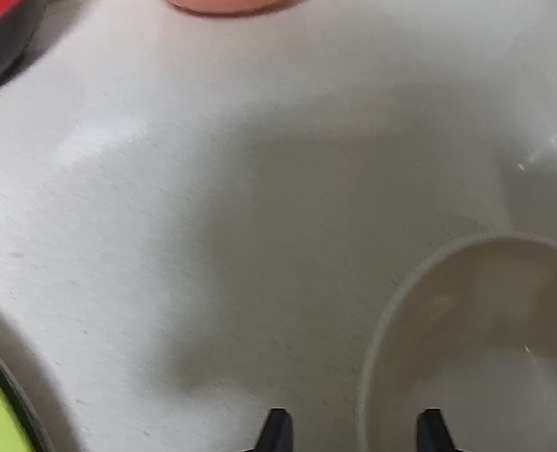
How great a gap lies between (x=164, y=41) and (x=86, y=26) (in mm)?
77

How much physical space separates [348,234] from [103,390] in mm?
124

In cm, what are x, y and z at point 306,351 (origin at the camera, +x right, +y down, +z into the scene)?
(1.0, 4.9, 15.2)

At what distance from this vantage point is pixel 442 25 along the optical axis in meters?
0.271

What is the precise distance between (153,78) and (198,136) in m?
0.059

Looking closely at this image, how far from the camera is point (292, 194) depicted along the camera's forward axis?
0.607 ft

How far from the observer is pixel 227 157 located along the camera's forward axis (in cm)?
19.4

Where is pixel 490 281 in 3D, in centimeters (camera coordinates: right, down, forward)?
(8.5, 2.0, 14.6)

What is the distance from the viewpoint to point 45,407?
13.7 centimetres

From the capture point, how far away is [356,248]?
0.174 m

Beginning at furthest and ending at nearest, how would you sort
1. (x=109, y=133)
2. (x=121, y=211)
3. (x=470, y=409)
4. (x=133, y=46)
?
(x=133, y=46), (x=109, y=133), (x=121, y=211), (x=470, y=409)

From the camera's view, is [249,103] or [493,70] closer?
[249,103]

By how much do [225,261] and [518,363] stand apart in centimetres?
13.9

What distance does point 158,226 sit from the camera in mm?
175

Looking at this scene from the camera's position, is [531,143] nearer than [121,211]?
No

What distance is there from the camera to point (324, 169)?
0.632 feet

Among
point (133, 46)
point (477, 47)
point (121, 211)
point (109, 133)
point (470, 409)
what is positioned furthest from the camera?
point (477, 47)

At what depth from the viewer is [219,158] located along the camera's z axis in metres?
0.193

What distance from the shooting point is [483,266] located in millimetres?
142

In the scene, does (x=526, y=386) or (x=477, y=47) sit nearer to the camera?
(x=526, y=386)

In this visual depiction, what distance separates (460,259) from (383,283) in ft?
0.127

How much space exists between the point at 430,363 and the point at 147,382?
0.376 feet

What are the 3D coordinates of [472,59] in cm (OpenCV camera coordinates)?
(13.1, -12.9, 25.2)
